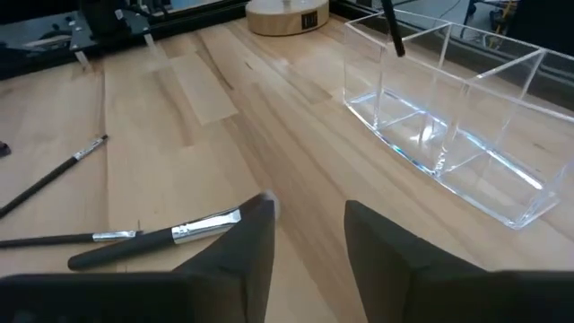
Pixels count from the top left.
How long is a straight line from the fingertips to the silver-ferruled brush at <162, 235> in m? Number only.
0.125
